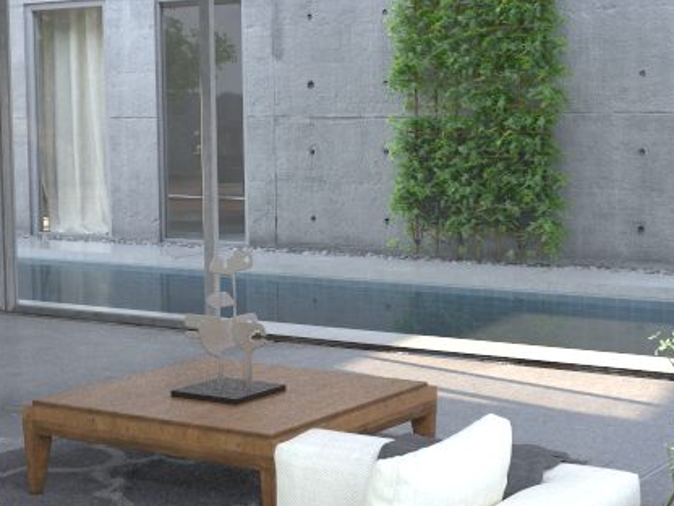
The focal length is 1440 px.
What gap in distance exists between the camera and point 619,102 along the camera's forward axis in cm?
1163

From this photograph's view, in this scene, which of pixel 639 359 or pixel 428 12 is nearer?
pixel 639 359

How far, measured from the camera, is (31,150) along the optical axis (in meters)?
9.60

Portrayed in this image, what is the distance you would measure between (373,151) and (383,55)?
86 cm

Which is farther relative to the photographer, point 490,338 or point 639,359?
point 490,338

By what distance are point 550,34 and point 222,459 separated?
7.73m

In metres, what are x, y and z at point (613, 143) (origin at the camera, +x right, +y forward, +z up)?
(2.24, 11.69, 0.89)

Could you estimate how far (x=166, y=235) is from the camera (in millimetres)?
9014

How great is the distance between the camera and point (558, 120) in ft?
39.2

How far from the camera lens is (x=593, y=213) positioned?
11.8 metres

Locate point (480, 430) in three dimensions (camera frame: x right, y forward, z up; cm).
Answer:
(32, 324, -40)

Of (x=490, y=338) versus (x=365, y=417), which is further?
(x=490, y=338)

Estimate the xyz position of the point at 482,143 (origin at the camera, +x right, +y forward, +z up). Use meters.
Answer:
(1.22, 12.11, 0.92)

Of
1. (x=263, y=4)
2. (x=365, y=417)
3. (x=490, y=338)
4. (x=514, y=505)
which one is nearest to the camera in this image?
(x=514, y=505)

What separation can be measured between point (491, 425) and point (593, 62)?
8846 mm

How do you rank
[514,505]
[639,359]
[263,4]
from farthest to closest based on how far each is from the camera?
[263,4], [639,359], [514,505]

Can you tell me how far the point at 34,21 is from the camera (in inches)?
373

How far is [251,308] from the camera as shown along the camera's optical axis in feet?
33.7

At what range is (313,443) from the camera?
3.77 metres

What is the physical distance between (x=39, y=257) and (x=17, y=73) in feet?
4.07

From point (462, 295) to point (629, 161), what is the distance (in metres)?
1.96

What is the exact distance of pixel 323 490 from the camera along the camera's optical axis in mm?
3700

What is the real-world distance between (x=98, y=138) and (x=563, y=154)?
4.28 meters
